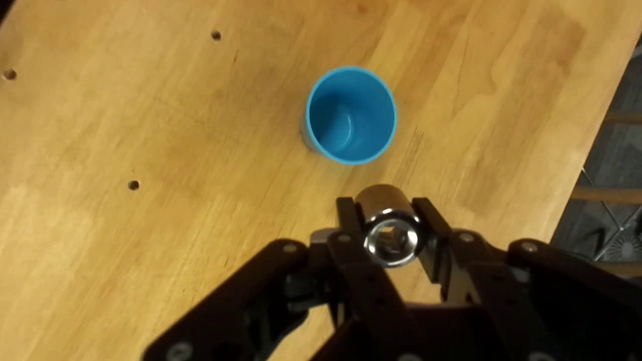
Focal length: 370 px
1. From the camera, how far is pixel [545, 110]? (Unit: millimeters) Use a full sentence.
Along the camera's viewing axis, pixel [545, 110] is 426 mm out.
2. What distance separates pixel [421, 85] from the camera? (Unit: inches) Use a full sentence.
Pixel [421, 85] appears at a camera distance of 15.4 in.
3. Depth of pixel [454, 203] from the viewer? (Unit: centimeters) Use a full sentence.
Pixel [454, 203] sits 40.4 cm from the camera.
